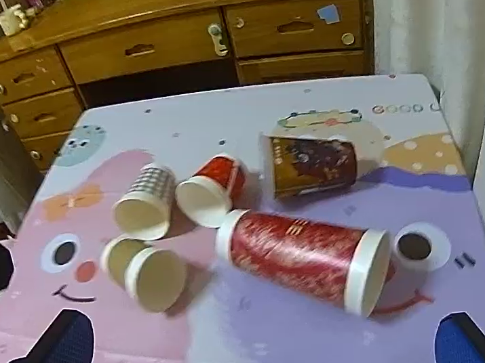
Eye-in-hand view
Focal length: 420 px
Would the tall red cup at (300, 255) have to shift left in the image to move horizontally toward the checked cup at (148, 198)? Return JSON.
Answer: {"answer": "yes"}
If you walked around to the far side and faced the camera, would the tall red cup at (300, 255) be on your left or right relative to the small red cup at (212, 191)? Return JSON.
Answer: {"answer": "left"}
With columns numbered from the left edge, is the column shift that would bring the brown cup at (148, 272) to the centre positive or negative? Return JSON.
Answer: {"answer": "positive"}
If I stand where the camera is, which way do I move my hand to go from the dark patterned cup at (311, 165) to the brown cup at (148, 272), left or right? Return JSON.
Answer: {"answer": "left"}
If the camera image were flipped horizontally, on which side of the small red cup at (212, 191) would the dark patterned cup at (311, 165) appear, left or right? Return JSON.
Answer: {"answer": "left"}
